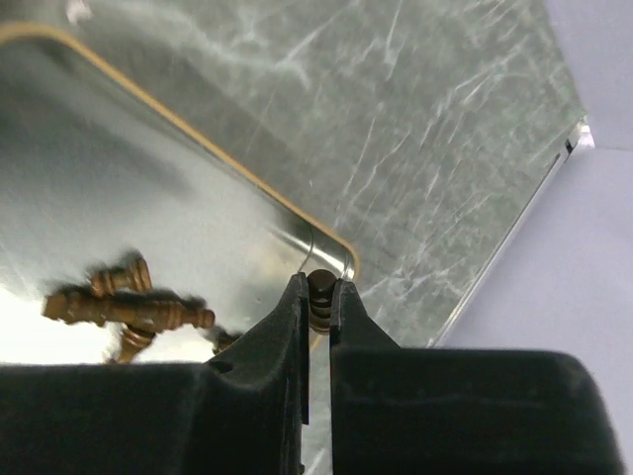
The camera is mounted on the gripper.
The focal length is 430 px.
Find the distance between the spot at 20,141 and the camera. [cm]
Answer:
19 centimeters.
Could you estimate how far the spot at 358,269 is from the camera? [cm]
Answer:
31 centimeters.
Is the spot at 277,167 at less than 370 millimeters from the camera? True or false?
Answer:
True.
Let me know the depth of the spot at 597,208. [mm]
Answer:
402 millimeters.
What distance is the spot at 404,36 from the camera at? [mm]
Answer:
277 millimeters.
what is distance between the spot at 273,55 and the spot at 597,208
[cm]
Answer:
35 centimeters.
